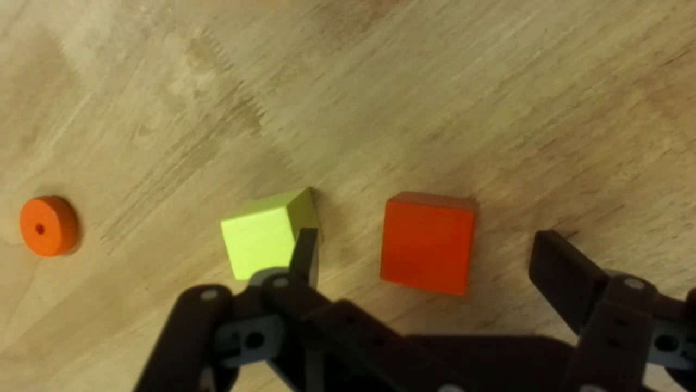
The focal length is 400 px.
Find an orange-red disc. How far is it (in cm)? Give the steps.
Position in the image: (47, 215)
Edges: (46, 196), (51, 255)
Span in the image = √((51 - 46)² + (255 - 196)²) = 59 px
Physical span ≈ 3.5 cm
Distance = focal length × physical span / span in the image = 400 × 3.5 / 59 = 23.7 cm
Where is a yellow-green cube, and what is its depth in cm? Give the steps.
Position in the image: (262, 230)
Edges: (225, 246), (317, 221)
Span in the image = √((317 - 225)² + (246 - 221)²) = 95 px
Physical span ≈ 4.2 cm
Distance = focal length × physical span / span in the image = 400 × 4.2 / 95 = 17.7 cm
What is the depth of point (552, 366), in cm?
8.6
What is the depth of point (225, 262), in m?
0.21
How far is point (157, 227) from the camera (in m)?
0.22
